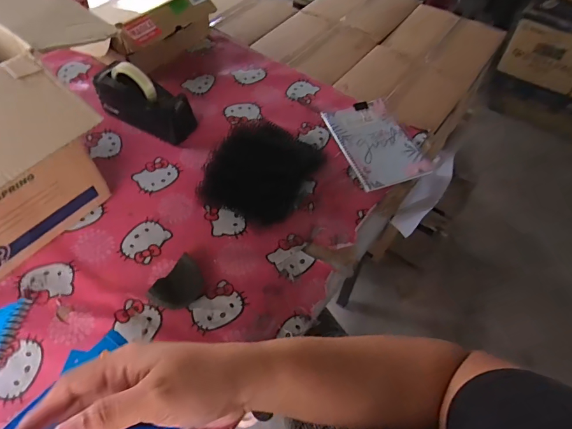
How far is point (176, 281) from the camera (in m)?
0.61
